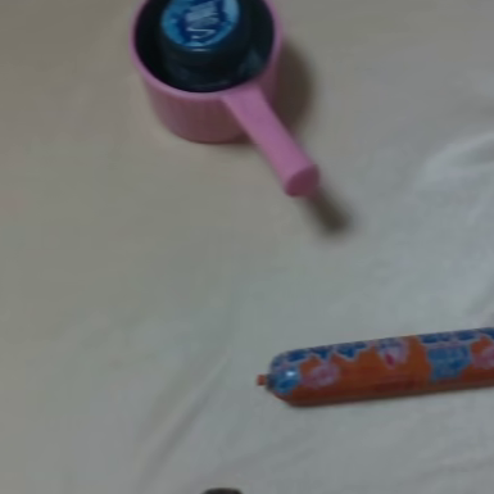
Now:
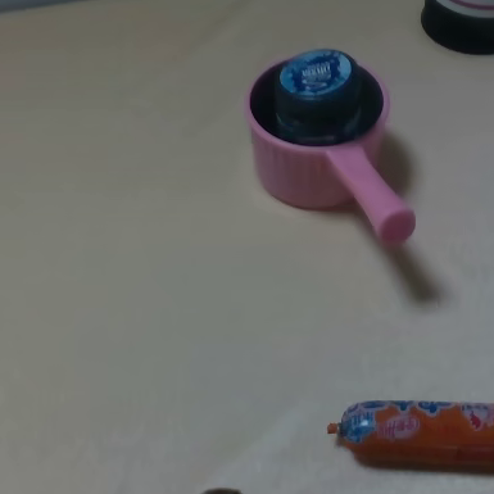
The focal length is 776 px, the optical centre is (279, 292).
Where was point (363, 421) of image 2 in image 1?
[289, 373]
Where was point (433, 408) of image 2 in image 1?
[350, 352]
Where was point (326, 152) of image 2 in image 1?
[222, 97]
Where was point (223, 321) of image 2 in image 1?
[146, 278]
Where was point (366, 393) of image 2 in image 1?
[290, 334]
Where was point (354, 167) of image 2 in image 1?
[253, 112]
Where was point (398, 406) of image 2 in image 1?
[319, 355]
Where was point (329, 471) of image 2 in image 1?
[265, 415]
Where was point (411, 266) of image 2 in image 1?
[319, 194]
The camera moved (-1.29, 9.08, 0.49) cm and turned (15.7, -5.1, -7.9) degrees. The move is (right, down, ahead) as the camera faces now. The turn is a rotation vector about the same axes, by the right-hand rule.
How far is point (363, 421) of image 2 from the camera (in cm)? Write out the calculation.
Match in image 1: (289, 373)
Lens distortion: small
Corrected for the turn = (289, 373) rotated by (-15.7, 5.1, 7.9) degrees = (334, 606)
Parallax in y = 606 - 421 = 185 px
Pixels from centre = 606 - 292 = 314 px
Depth = (focal length * move down - pixels from centre * move ahead) / parallax = (776 * 9.08 - 314 * 0.49) / 185 = (7046.08 - 153.86) / 185 = 6892.22 / 185 = 37.3 cm
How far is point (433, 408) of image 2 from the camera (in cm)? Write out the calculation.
Match in image 1: (350, 352)
Lens distortion: small
Corrected for the turn = (350, 352) rotated by (-15.7, 5.1, 7.9) degrees = (402, 593)
Parallax in y = 593 - 408 = 185 px
Pixels from centre = 593 - 292 = 301 px
Depth = (focal length * move down - pixels from centre * move ahead) / parallax = (776 * 9.08 - 301 * 0.49) / 185 = (7046.08 - 147.49) / 185 = 6898.59 / 185 = 37.3 cm
